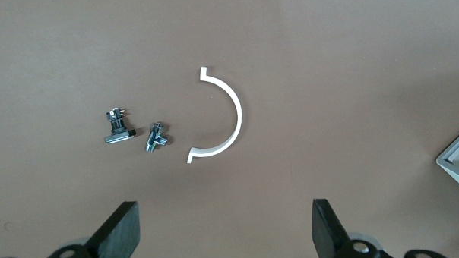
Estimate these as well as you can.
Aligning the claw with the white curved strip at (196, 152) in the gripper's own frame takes 0.090 metres to the left and 0.092 metres down.
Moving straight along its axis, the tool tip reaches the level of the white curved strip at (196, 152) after 0.428 metres.
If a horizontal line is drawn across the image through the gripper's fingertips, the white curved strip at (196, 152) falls above it.
